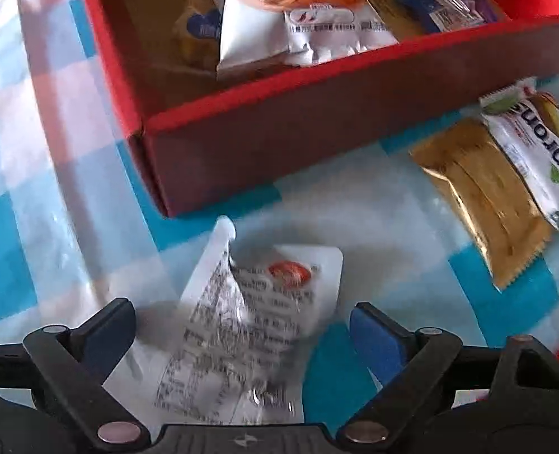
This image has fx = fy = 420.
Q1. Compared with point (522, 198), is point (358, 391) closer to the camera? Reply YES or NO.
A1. YES

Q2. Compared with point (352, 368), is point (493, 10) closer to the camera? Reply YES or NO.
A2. NO

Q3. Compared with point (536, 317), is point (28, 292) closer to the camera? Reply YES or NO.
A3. YES

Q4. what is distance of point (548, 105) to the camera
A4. 19.7 centimetres

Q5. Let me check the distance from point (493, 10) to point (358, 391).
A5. 24.7 centimetres

